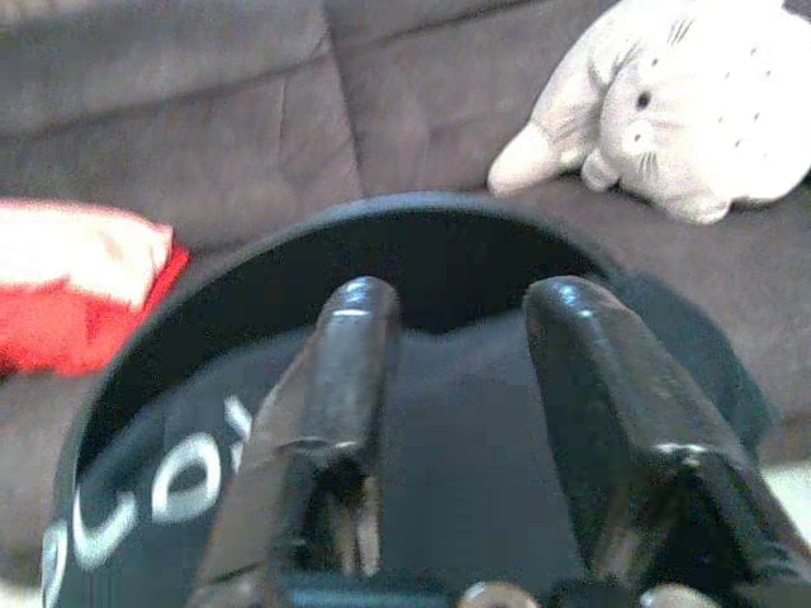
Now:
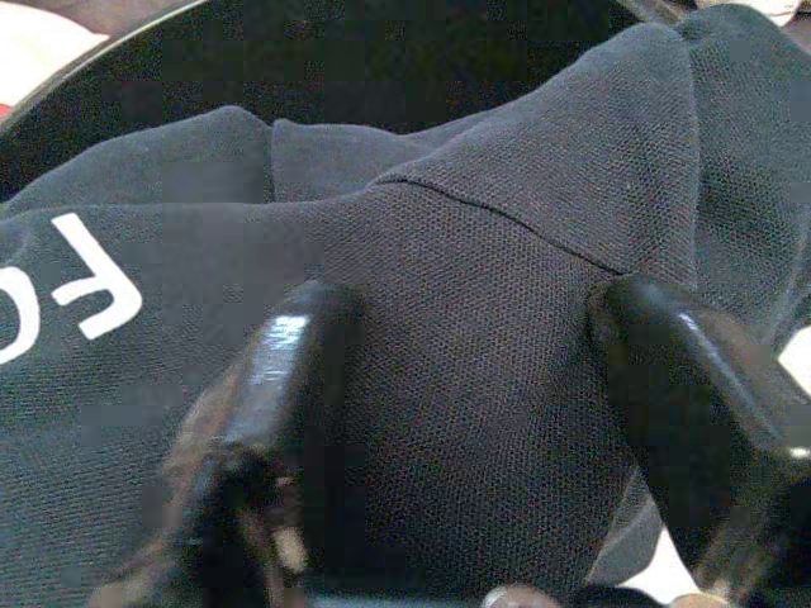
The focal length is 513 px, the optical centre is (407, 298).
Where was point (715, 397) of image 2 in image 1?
on the gripper
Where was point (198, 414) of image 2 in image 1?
on the gripper
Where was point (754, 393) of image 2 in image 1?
on the gripper
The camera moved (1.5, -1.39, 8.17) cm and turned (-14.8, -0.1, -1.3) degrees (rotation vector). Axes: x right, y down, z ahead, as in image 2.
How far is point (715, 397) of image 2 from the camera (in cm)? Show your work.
Match in image 1: it moves with the camera, so can't triangulate
Depth ≈ 6.4 cm
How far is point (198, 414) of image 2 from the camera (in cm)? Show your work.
Match in image 1: it moves with the camera, so can't triangulate
Depth ≈ 6.3 cm
